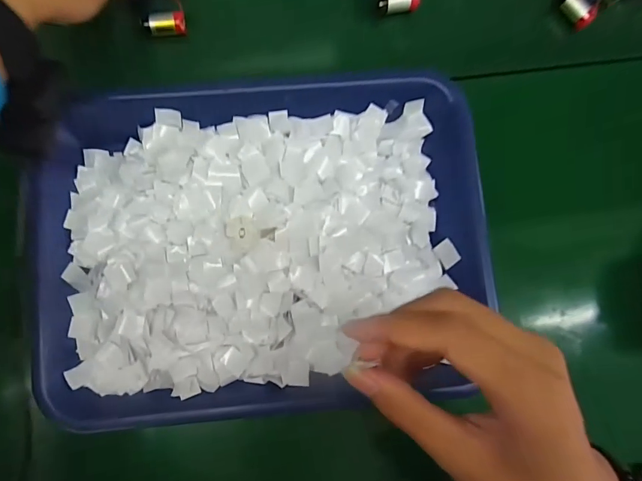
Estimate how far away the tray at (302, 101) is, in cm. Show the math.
Endpoints: (28, 251), (491, 251)
True size ≈ 35.4 cm
Size in pixels = 491 − 28 = 463 px
Focal length ≈ 390 px
Depth = focal length × true size ÷ size in pixels = 390 × 35.4 ÷ 463 = 29.8 cm
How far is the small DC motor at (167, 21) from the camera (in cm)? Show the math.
Endpoints: (143, 24), (186, 24)
True size ≈ 3.6 cm
Size in pixels = 186 − 143 = 43 px
Depth = focal length × true size ÷ size in pixels = 390 × 3.6 ÷ 43 = 32.7 cm
